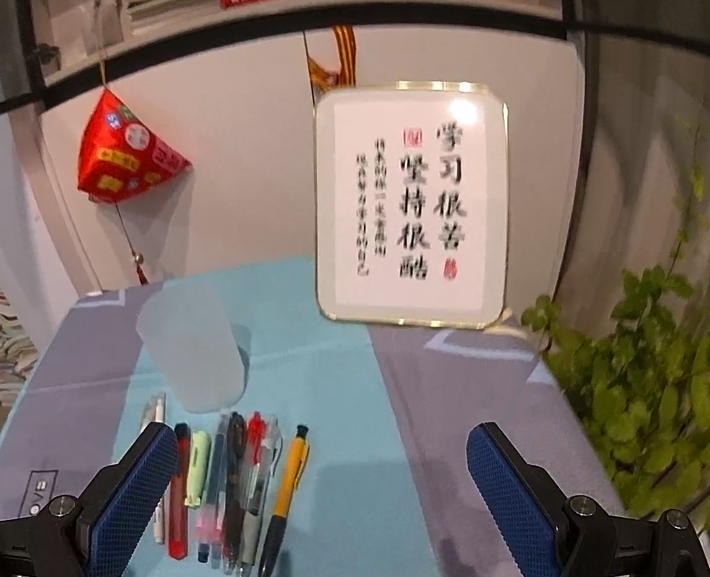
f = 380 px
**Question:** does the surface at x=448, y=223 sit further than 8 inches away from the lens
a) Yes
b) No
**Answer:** a

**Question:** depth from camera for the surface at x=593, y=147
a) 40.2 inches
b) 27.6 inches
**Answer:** b

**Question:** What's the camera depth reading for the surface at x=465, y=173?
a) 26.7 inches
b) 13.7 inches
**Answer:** b

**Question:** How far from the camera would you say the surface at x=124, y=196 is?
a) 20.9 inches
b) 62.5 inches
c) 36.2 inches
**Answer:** a

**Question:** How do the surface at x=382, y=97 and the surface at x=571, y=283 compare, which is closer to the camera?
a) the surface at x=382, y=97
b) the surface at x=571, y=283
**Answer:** a

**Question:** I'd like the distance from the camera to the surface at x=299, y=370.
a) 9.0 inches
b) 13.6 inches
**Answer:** b

